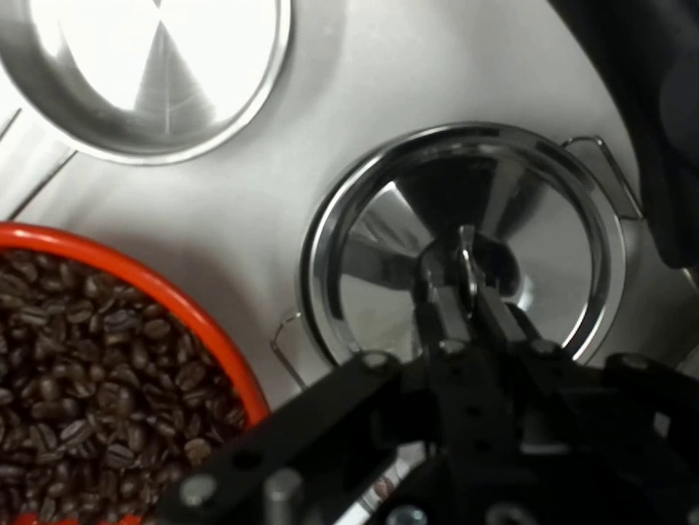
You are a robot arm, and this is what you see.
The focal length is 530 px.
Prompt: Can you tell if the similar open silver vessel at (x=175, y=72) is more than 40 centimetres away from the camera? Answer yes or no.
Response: No.

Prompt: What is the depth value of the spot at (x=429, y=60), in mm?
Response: About 190 millimetres.

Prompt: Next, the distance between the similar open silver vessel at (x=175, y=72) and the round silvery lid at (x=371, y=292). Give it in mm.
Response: About 106 millimetres.

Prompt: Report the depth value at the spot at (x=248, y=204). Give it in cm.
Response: About 20.7 centimetres.

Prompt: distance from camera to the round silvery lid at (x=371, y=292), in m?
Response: About 0.187 metres.

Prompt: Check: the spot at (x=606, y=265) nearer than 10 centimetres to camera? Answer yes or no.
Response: No.

